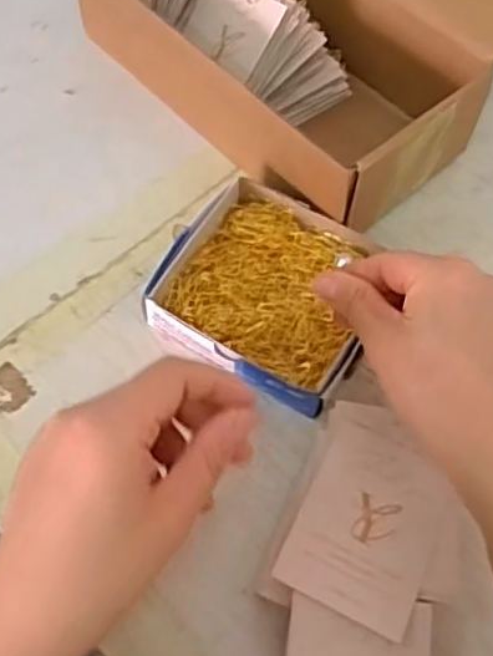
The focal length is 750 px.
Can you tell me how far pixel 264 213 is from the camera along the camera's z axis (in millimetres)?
434

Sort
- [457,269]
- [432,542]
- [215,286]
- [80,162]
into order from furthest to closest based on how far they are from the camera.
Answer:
1. [80,162]
2. [215,286]
3. [432,542]
4. [457,269]

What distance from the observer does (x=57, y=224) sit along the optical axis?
0.451m

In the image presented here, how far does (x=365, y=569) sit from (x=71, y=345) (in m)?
0.192

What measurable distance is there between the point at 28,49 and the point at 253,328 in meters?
0.272

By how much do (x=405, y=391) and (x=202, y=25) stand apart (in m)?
0.295

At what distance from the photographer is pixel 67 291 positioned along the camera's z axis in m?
0.429

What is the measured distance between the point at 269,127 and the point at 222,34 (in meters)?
0.087

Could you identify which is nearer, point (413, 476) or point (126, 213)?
point (413, 476)

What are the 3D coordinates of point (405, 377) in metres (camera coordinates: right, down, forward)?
(0.063, 0.020, 0.301)

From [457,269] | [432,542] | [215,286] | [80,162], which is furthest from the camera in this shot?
[80,162]

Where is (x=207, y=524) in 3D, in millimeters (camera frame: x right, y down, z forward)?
(-19, 94, 368)

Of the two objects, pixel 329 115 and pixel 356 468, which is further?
pixel 329 115

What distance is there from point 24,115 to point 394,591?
36.4cm

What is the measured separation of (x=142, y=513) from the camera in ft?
0.893

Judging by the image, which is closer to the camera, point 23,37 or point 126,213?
point 126,213

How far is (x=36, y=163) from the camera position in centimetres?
47.1

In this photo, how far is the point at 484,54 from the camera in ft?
1.384

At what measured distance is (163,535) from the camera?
0.280 metres

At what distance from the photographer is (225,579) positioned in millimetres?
361

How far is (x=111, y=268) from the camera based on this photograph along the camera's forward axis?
0.436 m

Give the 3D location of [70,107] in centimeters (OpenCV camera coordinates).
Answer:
(-11.8, -14.7, 49.2)

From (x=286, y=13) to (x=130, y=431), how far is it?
0.288 metres
